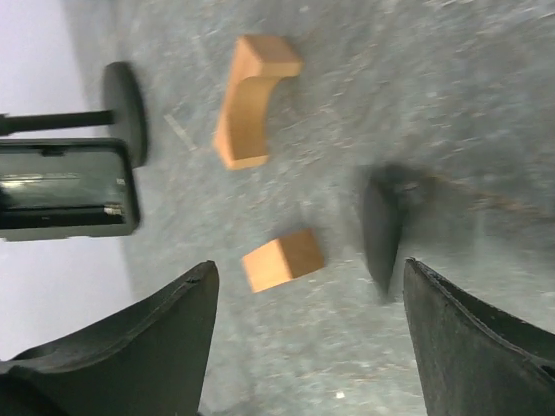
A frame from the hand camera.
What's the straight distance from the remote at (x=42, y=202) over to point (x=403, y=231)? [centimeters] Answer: 14.1 cm.
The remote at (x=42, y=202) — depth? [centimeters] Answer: 15.6 cm.
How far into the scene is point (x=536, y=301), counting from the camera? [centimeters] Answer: 14.2 cm.
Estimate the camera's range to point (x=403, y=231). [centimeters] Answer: 18.8 cm.
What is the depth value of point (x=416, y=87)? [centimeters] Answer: 16.8 cm.
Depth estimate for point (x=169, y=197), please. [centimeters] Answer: 45.2 cm.
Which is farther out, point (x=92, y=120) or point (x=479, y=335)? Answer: Point (x=92, y=120).
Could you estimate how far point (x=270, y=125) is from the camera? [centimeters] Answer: 26.4 cm.
